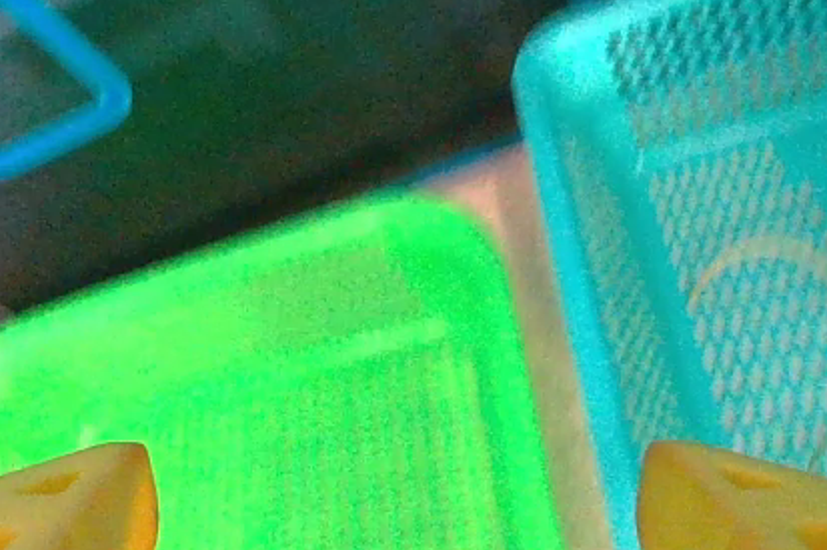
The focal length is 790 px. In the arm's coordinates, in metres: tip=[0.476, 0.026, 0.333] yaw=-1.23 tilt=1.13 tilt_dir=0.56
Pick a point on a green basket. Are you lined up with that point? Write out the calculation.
Green basket: pixel (315, 375)
Spot straight below the gripper: below the image
Gap right in the image ≈ -0.191 m
Gap up in the image ≈ 0.163 m
Image right, in the arm's axes = (cos(yaw), sin(yaw)) = (cos(-1.23), sin(-1.23)) = (0.334, -0.942)
Image up, in the arm's axes = (-sin(yaw), cos(yaw)) = (0.942, 0.334)
Move = gap right * image right + gap up * image up = -0.191 * (0.334, -0.942) + 0.163 * (0.942, 0.334) = (0.090, 0.234) m
New position = tip + move = (0.476, 0.026) + (0.090, 0.234) = (0.566, 0.260) m
Length of the move = sqrt(0.090^2 + 0.234^2) = 0.251 m
Lined up (within 0.02 m)? 0.251 >= 0.02, so no
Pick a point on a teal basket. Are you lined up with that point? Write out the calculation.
Teal basket: pixel (773, 139)
Spot straight below the gripper: below the image
Gap right in the image ≈ 0.095 m
Gap up in the image ≈ 0.250 m
Image right, in the arm's axes = (cos(yaw), sin(yaw)) = (cos(-1.23), sin(-1.23)) = (0.334, -0.942)
Image up, in the arm's axes = (-sin(yaw), cos(yaw)) = (0.942, 0.334)
Move = gap right * image right + gap up * image up = 0.095 * (0.334, -0.942) + 0.250 * (0.942, 0.334) = (0.267, -0.006) m
New position = tip + move = (0.476, 0.026) + (0.267, -0.006) = (0.743, 0.020) m
Length of the move = sqrt(0.267^2 + (-0.006)^2) = 0.267 m
Lined up (within 0.02 m)? 0.267 >= 0.02, so no
